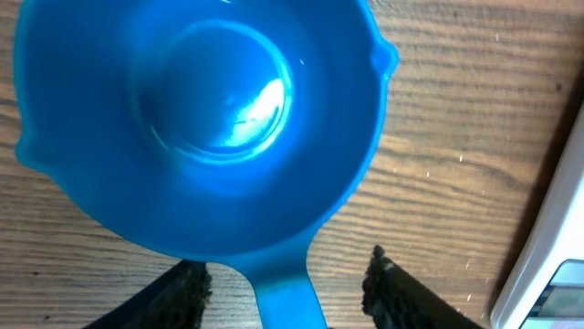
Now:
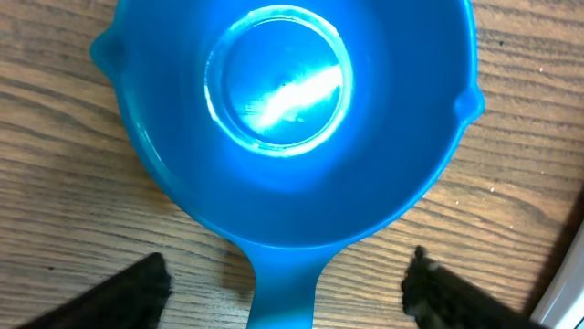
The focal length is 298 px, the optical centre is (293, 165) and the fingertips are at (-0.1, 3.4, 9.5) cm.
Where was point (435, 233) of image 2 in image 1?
[409, 206]
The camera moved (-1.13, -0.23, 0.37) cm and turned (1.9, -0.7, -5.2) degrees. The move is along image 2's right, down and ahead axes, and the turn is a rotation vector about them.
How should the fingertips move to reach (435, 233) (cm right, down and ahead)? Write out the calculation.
Same point in image 1: (409, 206)
Lens distortion: small
Corrected for the turn = (409, 206) rotated by (-1.9, 0.7, 5.2) degrees = (409, 227)
Shift in x = 409 - 435 = -26 px
Pixels from centre = 409 - 293 = 116 px
Depth = (focal length * move right - pixels from centre * move ahead) / shift = (298 * (-1.13) - 116 * 0.37) / (-26) = (-336.74 - 42.92) / (-26) = -379.66 / (-26) = 14.6 cm
Right of the camera: about 7.1 cm
Down from the camera: about 3.4 cm
From the fingertips = (right, down, depth) - fingertips = (7.1, 3.4, 14.6) - (-0.1, 3.4, 9.5) = (7.2, 0.0, 5.1) cm
Between the fingers? no
